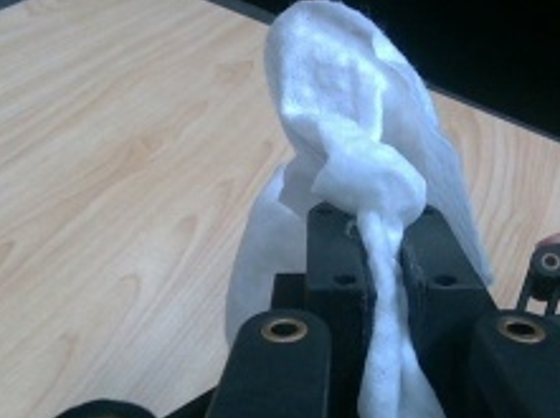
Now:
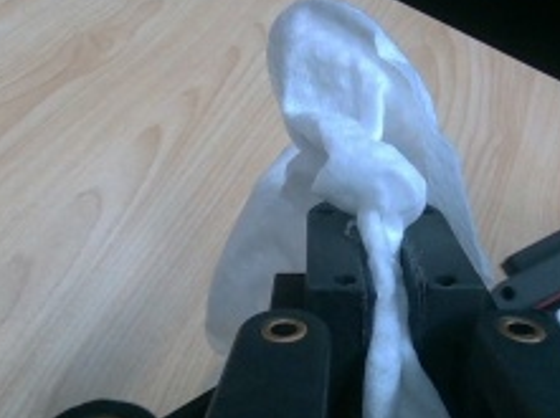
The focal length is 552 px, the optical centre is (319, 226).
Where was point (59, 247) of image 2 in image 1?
[100, 325]
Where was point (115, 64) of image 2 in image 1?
[161, 162]
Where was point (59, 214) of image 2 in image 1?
[103, 295]
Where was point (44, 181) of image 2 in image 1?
[93, 267]
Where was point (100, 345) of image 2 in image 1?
hidden
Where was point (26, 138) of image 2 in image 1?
[82, 229]
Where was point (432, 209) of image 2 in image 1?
on the gripper
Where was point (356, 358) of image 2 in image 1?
on the gripper
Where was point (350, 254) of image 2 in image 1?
on the gripper
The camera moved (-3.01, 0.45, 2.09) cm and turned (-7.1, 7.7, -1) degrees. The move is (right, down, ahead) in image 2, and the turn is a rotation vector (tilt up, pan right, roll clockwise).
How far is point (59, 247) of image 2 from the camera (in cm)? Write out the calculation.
In image 1: (100, 325)
Lens distortion: small
Without the rotation = (100, 325) rotated by (7.1, -7.7, 1) degrees = (11, 255)
Parallax in x = 11 - 59 = -48 px
Pixels from centre = 11 - 319 = -308 px
Depth = (focal length × move right - pixels from centre × move ahead) / parallax = (552 × (-3.01) - (-308) × 2.09) / (-48) = (-1661.52 - (-643.72)) / (-48) = -1017.8 / (-48) = 21.2 cm
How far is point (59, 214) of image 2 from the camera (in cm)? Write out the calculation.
In image 1: (103, 295)
Lens distortion: small
Without the rotation = (103, 295) rotated by (7.1, -7.7, 1) degrees = (14, 224)
Parallax in x = 14 - 59 = -45 px
Pixels from centre = 14 - 319 = -305 px
Depth = (focal length × move right - pixels from centre × move ahead) / parallax = (552 × (-3.01) - (-305) × 2.09) / (-45) = (-1661.52 - (-637.45)) / (-45) = -1024.07 / (-45) = 22.8 cm
